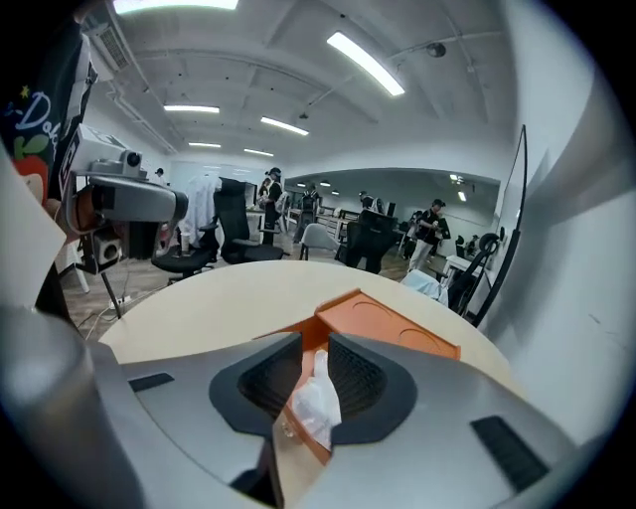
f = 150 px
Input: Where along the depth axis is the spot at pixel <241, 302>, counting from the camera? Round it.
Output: around 14 in
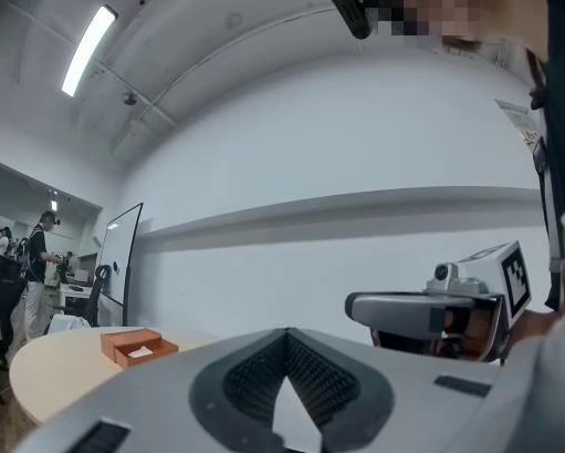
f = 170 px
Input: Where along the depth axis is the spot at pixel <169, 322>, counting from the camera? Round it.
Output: around 43 in
